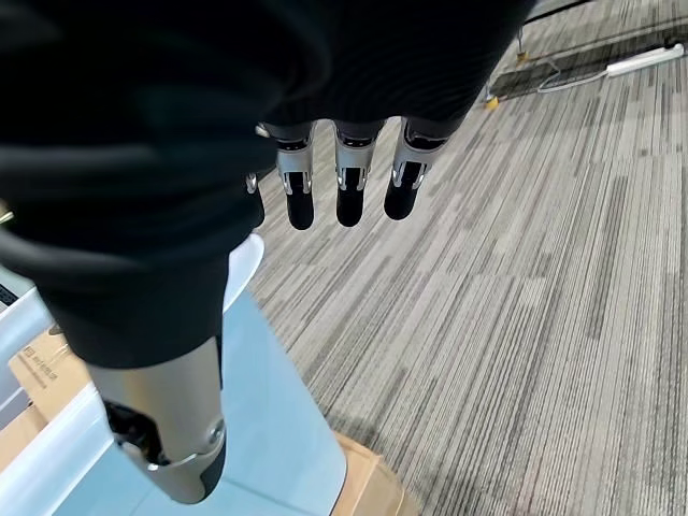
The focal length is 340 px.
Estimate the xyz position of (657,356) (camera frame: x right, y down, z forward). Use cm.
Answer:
(54.0, 13.1, 55.6)

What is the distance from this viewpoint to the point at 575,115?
121.2cm

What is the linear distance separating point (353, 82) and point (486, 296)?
0.82 metres

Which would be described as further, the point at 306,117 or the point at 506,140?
the point at 506,140

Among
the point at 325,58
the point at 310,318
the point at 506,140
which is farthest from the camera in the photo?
the point at 506,140

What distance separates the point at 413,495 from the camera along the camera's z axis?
0.56m

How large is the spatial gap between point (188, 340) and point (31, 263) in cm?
2.6

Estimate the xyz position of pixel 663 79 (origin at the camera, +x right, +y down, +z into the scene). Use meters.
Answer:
(1.148, -0.677, 1.138)

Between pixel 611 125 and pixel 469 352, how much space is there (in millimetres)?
957

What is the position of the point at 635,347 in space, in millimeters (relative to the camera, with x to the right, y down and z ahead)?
(525, 122, 581)

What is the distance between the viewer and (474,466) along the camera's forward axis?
54.9cm

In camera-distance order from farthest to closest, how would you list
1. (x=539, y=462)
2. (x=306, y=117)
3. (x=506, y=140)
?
(x=506, y=140) > (x=539, y=462) > (x=306, y=117)

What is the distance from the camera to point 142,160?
4.6 centimetres

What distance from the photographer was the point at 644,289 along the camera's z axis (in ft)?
2.14

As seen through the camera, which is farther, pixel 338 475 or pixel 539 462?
pixel 539 462

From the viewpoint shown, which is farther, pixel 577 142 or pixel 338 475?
pixel 577 142

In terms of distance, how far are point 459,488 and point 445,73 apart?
622mm

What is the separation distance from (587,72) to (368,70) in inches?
74.78

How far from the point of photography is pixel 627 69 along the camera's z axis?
128.0 cm

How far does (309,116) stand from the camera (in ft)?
0.29

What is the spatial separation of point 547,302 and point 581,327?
0.272 feet

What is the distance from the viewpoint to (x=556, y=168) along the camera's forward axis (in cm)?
104.0

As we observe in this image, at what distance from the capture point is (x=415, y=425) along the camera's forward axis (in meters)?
0.64
